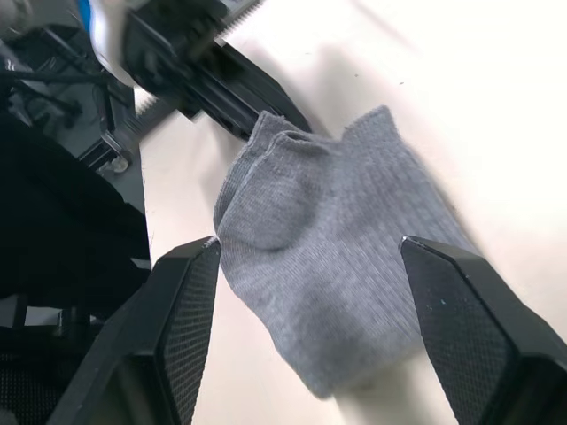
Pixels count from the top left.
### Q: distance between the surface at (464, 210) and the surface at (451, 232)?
Approximately 1.6 in.

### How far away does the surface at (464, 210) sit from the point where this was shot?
Looks like 5.8 in.

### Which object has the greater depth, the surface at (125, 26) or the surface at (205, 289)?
That would be the surface at (125, 26).

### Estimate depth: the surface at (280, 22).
Roughly 10.6 in from the viewpoint.

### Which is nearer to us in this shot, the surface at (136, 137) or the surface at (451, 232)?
The surface at (451, 232) is nearer.

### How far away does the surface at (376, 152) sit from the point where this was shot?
About 5.1 in from the camera.

